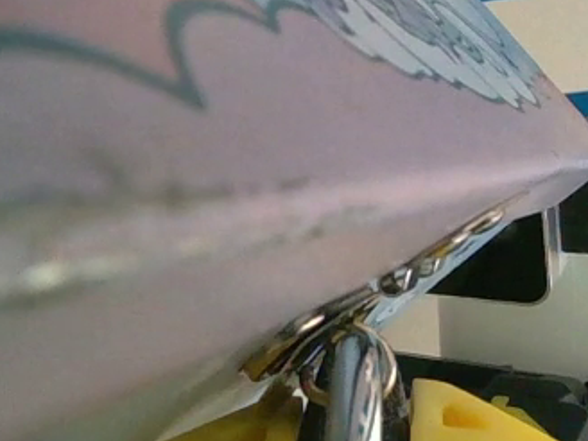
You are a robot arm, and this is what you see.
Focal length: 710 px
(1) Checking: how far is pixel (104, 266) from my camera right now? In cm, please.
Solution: 5.0 centimetres
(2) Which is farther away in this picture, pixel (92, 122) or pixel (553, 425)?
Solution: pixel (553, 425)
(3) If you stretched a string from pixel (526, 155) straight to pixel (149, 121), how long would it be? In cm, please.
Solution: 7.6 centimetres
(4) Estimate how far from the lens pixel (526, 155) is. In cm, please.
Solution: 11.4 centimetres
